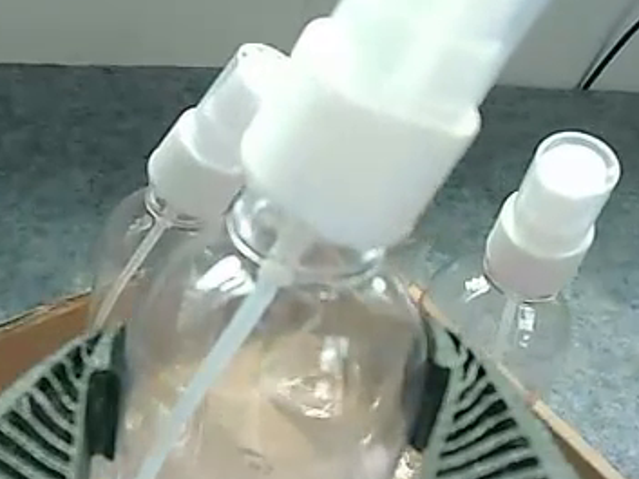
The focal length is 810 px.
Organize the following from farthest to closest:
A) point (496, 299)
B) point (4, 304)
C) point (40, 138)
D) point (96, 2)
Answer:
point (96, 2)
point (40, 138)
point (4, 304)
point (496, 299)

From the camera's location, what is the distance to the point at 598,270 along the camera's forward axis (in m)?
0.394

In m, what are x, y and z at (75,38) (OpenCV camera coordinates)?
(-0.125, -0.102, 0.403)

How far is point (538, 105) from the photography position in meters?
0.494

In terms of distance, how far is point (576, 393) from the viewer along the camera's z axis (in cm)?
33.6

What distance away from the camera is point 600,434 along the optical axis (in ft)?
1.060

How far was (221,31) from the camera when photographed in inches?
16.78

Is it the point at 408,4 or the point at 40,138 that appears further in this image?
the point at 40,138

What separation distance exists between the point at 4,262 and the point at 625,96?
1.304 ft

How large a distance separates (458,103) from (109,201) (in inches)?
11.21

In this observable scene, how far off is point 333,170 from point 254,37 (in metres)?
0.367

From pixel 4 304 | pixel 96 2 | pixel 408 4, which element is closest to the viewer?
pixel 408 4

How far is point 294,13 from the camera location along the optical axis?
431 millimetres

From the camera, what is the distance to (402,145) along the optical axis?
0.082 m

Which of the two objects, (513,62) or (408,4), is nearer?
(408,4)

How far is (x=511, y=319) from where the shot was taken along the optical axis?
21.6 cm

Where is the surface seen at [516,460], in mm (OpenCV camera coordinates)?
(23, 25, 98)

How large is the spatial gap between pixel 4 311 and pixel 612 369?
243 millimetres

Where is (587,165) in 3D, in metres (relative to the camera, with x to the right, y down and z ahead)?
(0.059, -0.016, 0.184)

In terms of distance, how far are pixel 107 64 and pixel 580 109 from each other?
282 mm

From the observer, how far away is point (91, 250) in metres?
0.324

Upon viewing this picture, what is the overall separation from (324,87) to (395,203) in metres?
0.015
